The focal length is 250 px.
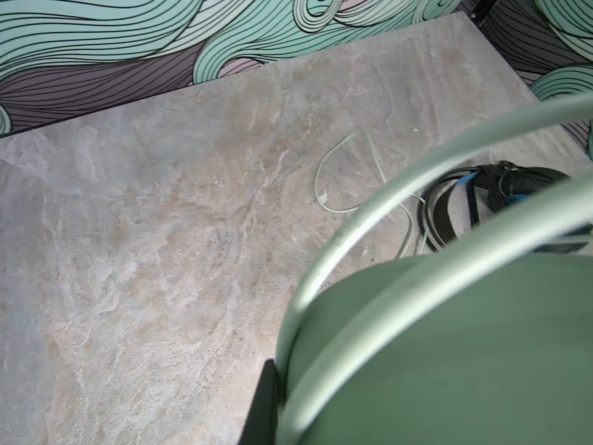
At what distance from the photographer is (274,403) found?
0.228 ft

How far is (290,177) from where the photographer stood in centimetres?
45.8

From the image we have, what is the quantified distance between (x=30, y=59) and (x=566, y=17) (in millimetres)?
1026

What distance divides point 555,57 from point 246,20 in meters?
0.697

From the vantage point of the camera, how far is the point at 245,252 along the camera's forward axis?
40.2cm

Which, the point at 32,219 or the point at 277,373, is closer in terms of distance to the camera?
the point at 277,373

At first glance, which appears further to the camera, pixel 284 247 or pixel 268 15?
pixel 268 15

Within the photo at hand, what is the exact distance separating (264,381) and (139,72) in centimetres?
56.8

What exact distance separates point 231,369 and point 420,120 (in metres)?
0.558

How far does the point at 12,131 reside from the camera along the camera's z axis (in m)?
0.436

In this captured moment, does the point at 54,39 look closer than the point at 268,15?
Yes

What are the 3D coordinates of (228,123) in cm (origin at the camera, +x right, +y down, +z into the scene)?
(-13.3, -17.9, 48.0)

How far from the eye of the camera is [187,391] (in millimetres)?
329

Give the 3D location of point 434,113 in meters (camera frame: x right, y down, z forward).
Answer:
(0.289, -0.214, 0.550)

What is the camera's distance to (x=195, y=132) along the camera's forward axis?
1.523ft

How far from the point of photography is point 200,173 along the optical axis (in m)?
0.438

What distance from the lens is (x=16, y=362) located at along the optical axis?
31.2cm
